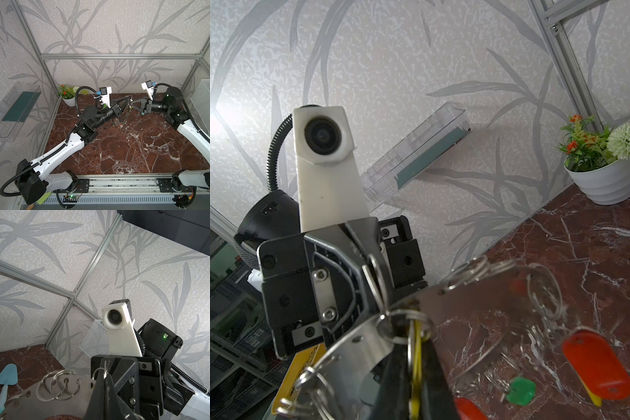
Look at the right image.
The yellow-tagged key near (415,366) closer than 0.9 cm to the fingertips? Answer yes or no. no
